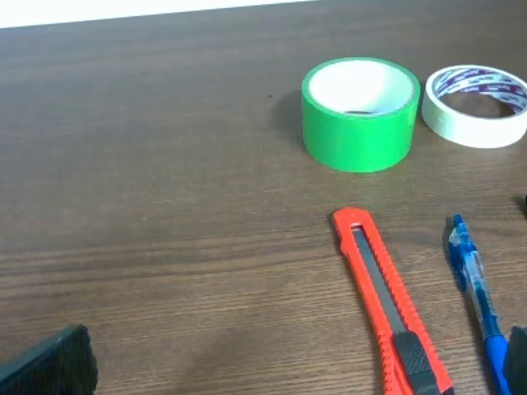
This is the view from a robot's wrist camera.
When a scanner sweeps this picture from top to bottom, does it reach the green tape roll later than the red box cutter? no
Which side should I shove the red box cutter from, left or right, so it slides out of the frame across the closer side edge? left
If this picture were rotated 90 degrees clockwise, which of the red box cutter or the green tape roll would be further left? the red box cutter
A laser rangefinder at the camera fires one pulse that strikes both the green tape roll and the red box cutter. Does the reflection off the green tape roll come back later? yes
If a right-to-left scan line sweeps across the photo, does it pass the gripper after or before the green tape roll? after
